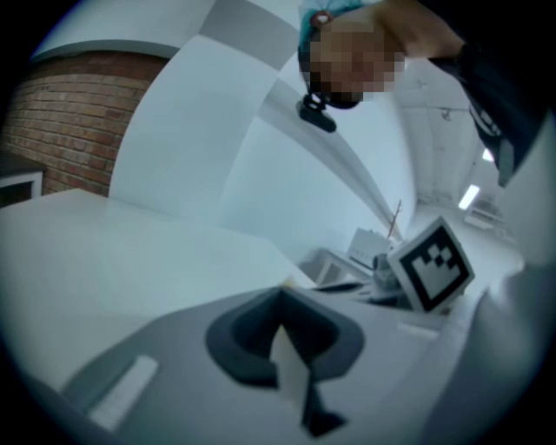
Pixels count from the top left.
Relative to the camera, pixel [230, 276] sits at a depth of 24.0 centimetres.
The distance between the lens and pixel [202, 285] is 18.7 centimetres.
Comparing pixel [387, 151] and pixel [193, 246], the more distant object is pixel [387, 151].
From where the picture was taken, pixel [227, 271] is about 25.2 centimetres away.
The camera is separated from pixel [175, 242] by 25.6 centimetres.
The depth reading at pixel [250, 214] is 66.3 centimetres.
